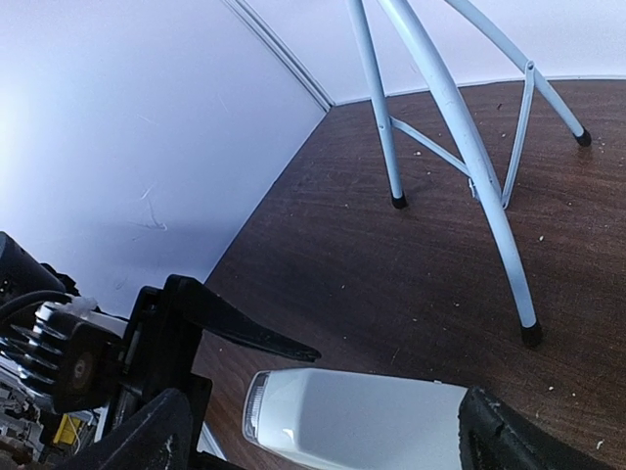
Prompt: Identify the one closer to the camera: pixel (420, 36) or pixel (107, 306).
Response: Looks like pixel (420, 36).

Prompt: Quick one: depth of pixel (434, 240)? Roughly is fine.
Response: Its depth is about 380mm.

Prompt: What's the spatial distance between pixel (533, 43) and pixel (420, 36)? Roughly is fine.
Response: The distance is about 383mm.

Prompt: what depth is pixel (216, 361) at
Roughly is fine.
Response: Depth: 503mm.

